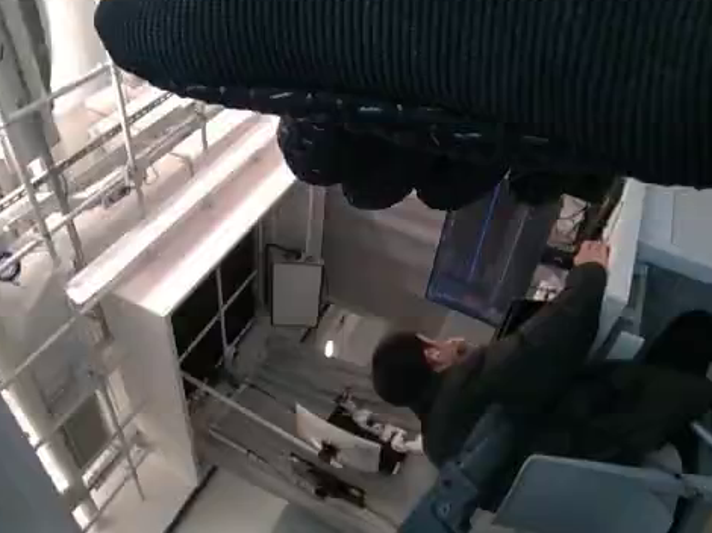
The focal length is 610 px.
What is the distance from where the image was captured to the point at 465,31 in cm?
6.4

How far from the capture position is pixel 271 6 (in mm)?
73

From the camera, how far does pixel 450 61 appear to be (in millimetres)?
65

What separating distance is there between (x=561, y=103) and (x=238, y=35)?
4.0 cm

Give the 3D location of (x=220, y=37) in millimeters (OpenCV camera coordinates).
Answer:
(-17, -29, 77)

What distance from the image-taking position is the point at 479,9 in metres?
0.062

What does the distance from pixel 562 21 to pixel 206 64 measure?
45 mm

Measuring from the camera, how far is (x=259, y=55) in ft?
0.249

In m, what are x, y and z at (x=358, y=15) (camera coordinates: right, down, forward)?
(0.000, -0.028, 0.068)

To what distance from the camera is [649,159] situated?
2.40 inches

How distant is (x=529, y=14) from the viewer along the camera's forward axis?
2.38 inches

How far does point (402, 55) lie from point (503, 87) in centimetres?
1.2

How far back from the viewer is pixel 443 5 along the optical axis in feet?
0.208

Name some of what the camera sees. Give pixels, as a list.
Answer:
- person [530, 373]
